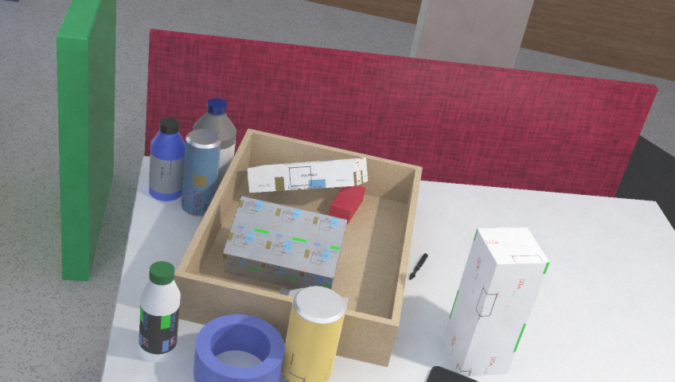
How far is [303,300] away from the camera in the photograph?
107.0 cm

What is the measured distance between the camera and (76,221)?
2.32 m

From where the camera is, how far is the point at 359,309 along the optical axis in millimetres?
1252

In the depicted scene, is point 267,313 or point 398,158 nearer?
point 267,313

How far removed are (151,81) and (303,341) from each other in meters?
0.71

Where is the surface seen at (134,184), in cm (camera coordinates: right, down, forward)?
(-66.2, -2.2, 285.3)

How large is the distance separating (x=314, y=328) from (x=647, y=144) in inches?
54.31

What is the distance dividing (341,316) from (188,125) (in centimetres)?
70.7

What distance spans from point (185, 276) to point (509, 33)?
5.167 ft

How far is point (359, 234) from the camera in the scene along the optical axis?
4.587 ft

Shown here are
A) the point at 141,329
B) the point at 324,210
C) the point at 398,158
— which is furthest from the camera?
the point at 398,158

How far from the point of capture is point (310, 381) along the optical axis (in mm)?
1104

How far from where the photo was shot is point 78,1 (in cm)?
217.3

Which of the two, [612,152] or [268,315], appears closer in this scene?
[268,315]

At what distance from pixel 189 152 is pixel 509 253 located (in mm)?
508

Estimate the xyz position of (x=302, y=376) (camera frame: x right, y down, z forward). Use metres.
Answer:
(-0.045, 0.234, 1.100)

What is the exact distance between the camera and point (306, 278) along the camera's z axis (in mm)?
1230

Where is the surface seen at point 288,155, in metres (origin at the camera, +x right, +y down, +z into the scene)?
(-0.083, -0.060, 1.476)

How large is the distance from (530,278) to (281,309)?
32.3cm

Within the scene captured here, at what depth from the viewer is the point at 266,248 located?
122.9 cm

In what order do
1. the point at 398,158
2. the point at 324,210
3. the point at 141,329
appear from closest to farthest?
the point at 141,329 < the point at 324,210 < the point at 398,158

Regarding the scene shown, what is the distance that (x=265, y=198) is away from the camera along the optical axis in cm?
143.8
